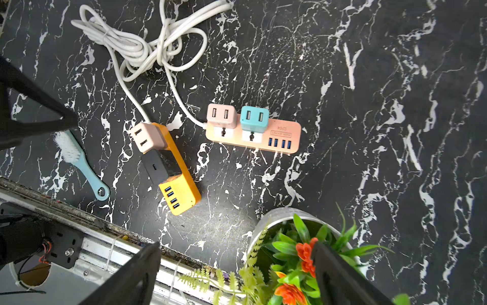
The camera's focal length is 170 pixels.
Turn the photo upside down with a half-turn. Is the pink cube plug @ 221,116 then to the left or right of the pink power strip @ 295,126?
Right.
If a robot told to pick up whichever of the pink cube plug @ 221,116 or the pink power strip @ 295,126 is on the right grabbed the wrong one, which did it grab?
The pink cube plug.
